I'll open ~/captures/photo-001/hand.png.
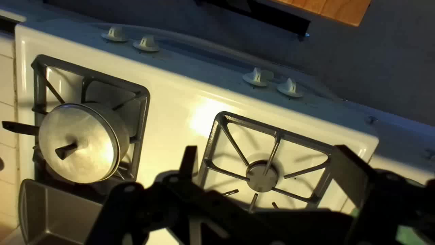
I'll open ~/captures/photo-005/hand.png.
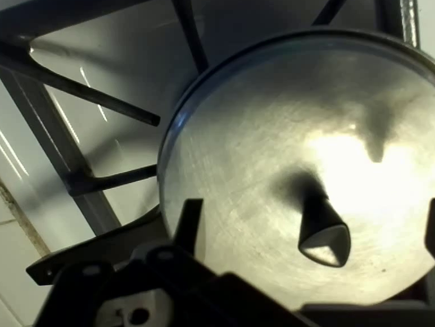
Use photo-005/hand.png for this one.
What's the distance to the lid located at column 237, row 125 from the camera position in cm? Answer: 18.7 centimeters.
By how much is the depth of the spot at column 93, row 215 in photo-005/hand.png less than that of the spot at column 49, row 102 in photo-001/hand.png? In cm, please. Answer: 24.9 centimeters.
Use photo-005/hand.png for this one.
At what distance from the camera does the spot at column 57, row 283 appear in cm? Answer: 10.4 centimeters.
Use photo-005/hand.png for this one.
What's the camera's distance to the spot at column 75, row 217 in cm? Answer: 33.6 centimeters.
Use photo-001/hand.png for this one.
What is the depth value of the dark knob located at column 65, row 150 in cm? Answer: 43.6 centimeters.
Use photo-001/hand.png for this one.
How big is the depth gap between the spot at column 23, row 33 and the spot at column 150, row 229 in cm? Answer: 40.4 centimeters.
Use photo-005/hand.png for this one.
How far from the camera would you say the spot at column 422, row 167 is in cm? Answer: 18.7 centimeters.
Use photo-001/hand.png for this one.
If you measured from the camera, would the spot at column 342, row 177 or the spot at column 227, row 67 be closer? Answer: The spot at column 342, row 177.
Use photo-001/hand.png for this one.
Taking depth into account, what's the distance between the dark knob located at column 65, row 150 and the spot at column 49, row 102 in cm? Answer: 21.7 centimeters.
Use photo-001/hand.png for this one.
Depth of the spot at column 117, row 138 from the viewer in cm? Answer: 46.5 centimeters.
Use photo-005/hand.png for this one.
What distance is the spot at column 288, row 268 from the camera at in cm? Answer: 21.5 centimeters.
